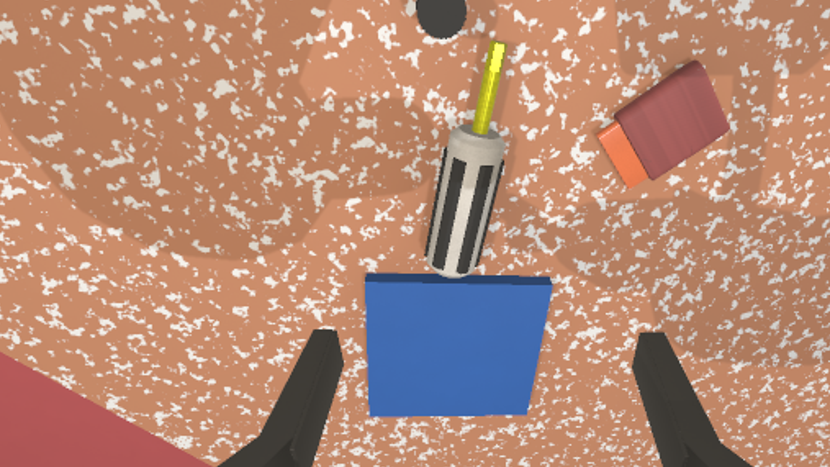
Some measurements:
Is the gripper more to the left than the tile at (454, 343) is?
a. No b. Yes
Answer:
a.
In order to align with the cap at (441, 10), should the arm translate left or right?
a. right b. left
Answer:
b.
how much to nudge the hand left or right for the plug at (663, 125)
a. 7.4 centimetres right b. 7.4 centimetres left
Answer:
a.
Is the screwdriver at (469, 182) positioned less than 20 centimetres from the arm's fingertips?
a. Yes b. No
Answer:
a.
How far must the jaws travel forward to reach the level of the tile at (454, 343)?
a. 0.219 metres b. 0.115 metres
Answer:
b.
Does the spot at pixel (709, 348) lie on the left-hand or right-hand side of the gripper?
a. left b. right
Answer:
b.
